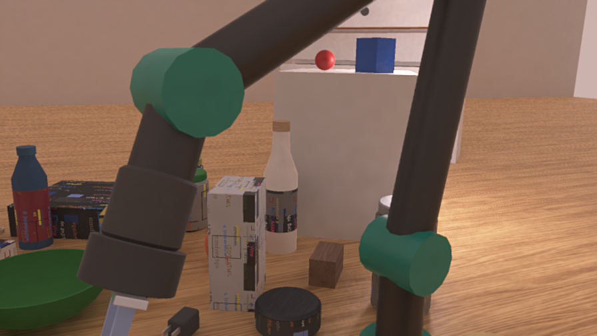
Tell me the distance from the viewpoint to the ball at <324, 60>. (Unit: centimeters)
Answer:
99.1 centimeters
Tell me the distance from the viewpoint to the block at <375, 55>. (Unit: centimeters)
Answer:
88.8 centimeters
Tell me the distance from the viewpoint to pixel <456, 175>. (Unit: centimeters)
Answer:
144.7 centimeters
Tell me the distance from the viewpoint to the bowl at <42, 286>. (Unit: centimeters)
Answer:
68.6 centimeters
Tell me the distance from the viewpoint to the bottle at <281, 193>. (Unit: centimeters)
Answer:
81.6 centimeters
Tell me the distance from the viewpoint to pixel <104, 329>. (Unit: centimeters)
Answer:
37.3 centimeters
